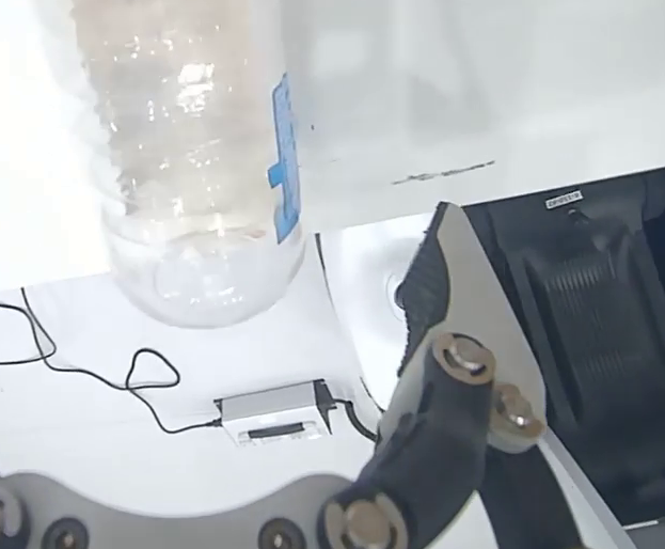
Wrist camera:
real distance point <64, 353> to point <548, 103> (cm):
121.1
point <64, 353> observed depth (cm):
114.8
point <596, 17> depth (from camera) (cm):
17.9
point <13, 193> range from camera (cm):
18.6
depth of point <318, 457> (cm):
147.1
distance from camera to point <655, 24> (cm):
18.4
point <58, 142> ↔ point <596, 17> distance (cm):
19.2
